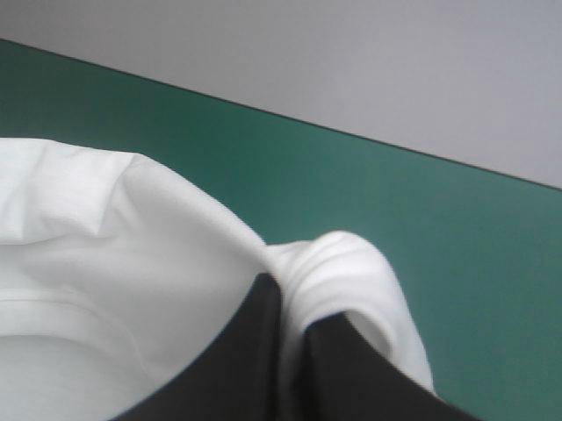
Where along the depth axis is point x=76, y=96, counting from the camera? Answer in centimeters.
38.7 centimeters
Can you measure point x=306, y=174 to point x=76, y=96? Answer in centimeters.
21.6 centimeters
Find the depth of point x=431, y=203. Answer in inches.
13.2 inches
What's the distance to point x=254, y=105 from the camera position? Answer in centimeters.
38.5 centimeters
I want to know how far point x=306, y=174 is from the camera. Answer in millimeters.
349 millimeters
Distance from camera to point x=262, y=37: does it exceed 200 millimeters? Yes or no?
yes
